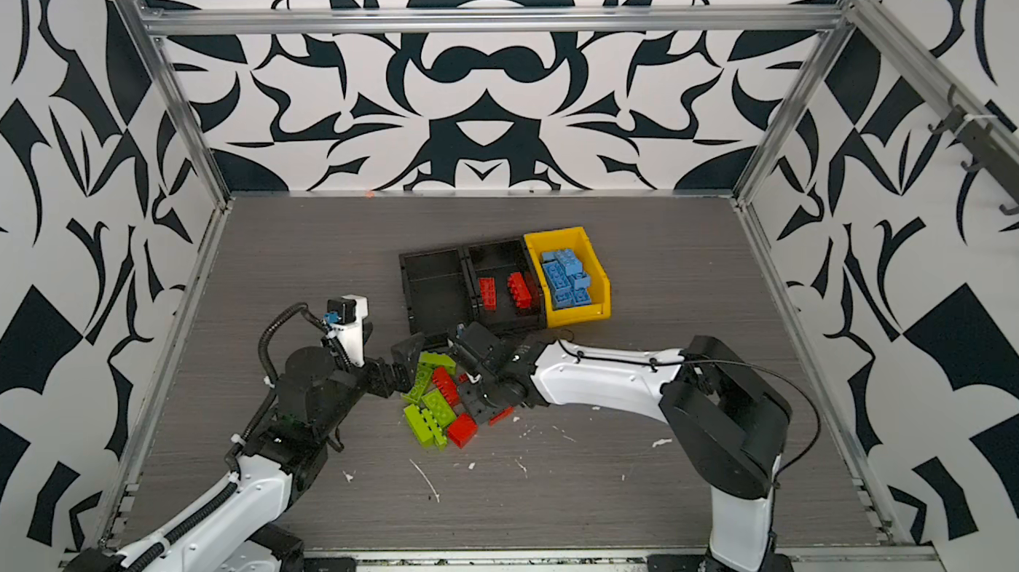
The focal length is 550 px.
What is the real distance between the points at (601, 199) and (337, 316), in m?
0.733
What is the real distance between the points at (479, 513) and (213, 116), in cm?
90.6
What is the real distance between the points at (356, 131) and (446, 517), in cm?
75.1
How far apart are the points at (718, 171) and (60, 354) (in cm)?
128.6
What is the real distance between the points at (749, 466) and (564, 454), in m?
0.431
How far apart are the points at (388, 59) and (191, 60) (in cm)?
36.5
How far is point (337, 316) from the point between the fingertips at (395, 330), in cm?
13.9
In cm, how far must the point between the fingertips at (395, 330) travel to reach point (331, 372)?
20.1
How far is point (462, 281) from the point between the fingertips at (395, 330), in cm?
20.9
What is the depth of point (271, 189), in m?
1.269
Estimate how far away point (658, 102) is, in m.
1.121
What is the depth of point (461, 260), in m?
1.030
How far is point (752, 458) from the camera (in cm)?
49.1
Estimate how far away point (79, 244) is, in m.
0.833
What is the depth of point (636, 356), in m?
0.578
